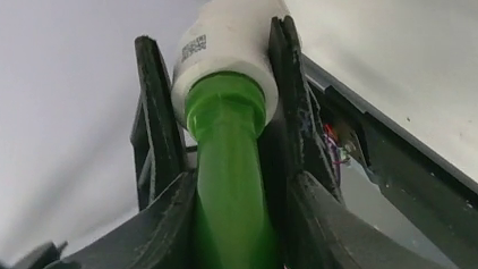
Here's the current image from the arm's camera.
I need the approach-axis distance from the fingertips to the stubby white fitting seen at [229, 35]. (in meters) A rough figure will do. Approximately 0.04 m.
